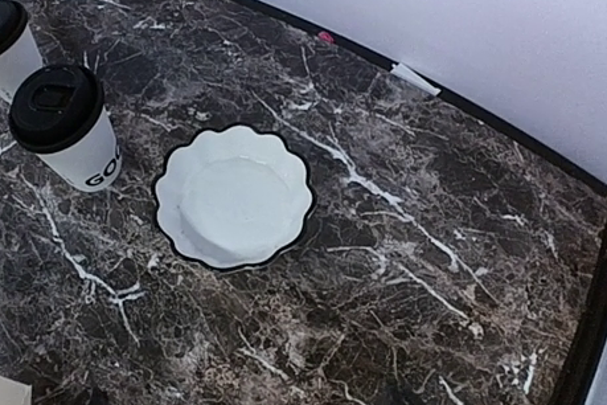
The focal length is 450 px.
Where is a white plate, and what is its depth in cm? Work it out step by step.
Pixel: (233, 195)
Edge pixels: (157, 209), (309, 185)
Apparent size = √((309 - 157)² + (209 - 185)²) = 154 px
Actual size ≈ 13.3 cm
Distance from the camera = focal length · actual size / apparent size = 450 · 13.3 / 154 = 38.9 cm
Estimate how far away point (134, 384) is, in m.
0.36
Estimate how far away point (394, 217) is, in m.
0.41
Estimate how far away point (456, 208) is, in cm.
41.3
